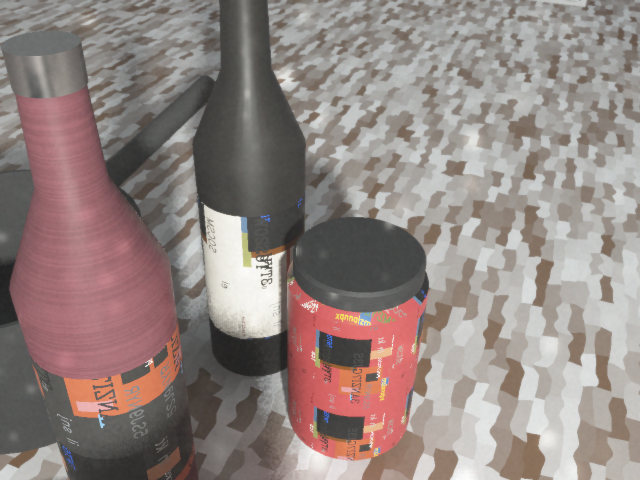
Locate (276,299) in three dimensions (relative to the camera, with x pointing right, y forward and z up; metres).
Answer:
(-0.032, 0.487, -0.043)

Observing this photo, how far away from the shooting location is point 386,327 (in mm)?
391

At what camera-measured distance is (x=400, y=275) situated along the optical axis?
39.3 cm

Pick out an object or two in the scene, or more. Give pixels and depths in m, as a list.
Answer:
- jar (354, 335): 0.391 m

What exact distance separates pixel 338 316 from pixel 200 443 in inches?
6.38

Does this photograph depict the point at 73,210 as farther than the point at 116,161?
No

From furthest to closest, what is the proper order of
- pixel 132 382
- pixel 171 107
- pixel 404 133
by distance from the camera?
pixel 404 133 → pixel 171 107 → pixel 132 382

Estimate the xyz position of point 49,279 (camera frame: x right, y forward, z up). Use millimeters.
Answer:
(-120, 298, -18)

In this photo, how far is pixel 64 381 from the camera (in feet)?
1.064

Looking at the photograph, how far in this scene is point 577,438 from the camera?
485 mm

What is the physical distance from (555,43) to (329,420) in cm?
98.1

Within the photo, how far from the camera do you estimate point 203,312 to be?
0.587 m

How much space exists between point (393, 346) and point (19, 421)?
0.838 feet

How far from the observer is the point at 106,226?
29.9 centimetres

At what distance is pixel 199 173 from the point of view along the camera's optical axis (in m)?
0.441

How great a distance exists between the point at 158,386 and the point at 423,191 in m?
0.482

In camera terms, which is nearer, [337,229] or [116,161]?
[337,229]

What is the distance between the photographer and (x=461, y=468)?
462 mm
